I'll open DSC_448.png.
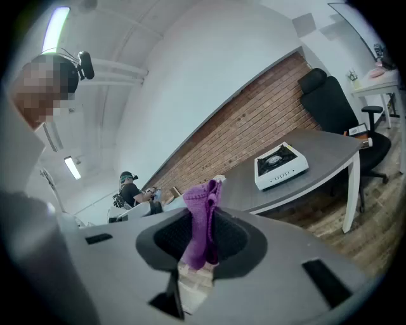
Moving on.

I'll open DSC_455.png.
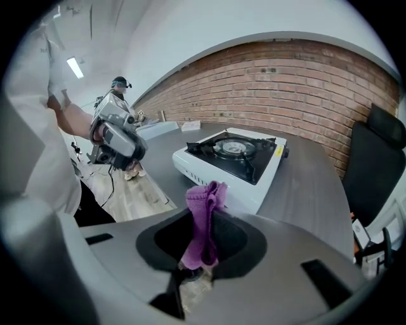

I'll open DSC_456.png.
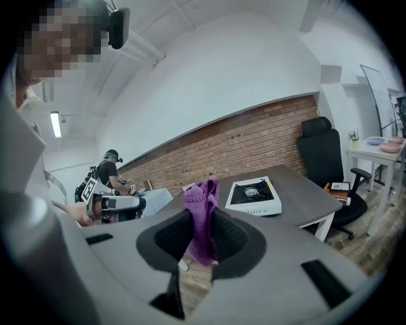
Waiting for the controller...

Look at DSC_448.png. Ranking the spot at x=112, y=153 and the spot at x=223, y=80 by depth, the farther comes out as the spot at x=112, y=153.
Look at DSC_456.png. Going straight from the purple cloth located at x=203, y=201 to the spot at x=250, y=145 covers 106.9 centimetres.
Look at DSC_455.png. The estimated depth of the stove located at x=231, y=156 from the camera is 22.7 centimetres.
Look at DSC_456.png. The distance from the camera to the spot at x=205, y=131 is 116.0 centimetres.
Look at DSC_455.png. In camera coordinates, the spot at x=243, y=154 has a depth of 21.2 centimetres.
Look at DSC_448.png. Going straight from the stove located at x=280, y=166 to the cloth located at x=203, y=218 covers 47.7 centimetres.
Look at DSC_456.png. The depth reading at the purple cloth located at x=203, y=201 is 9.9 centimetres.
